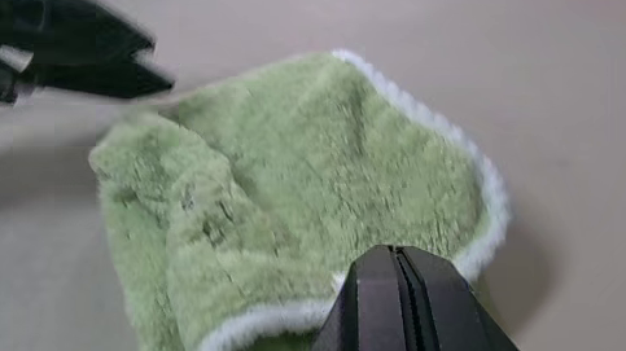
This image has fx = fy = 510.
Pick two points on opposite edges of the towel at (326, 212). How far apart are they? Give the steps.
True size ≈ 13.3 cm
Endpoints: (121, 280), (488, 159)
Apparent size = √((488 − 121)² + (280 − 159)²) = 386 px
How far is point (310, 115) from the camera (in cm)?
20.5
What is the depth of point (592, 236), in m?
0.197
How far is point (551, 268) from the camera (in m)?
0.186
